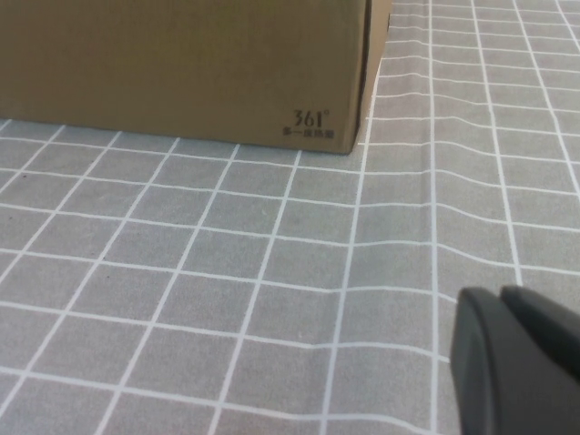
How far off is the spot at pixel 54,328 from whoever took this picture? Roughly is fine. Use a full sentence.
The spot at pixel 54,328 appears at a camera distance of 0.28 m.
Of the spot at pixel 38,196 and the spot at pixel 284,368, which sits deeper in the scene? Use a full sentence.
Looking at the spot at pixel 38,196 and the spot at pixel 284,368, the one further back is the spot at pixel 38,196.
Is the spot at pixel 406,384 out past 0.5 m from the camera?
no
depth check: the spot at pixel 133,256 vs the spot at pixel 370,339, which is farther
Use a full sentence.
Measured from the camera, the farther of the spot at pixel 133,256 and the spot at pixel 370,339 is the spot at pixel 133,256.
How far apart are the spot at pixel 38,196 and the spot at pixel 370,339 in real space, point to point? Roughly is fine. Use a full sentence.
From the spot at pixel 38,196 to the spot at pixel 370,339 it is 0.25 m.
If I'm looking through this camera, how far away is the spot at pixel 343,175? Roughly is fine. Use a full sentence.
Seen from the camera, the spot at pixel 343,175 lies at a depth of 0.39 m.
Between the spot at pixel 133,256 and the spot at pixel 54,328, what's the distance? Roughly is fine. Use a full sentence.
The 3D distance between the spot at pixel 133,256 and the spot at pixel 54,328 comes to 0.06 m.
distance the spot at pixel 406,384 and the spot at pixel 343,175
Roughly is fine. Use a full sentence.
The actual distance between the spot at pixel 406,384 and the spot at pixel 343,175 is close to 0.17 m.
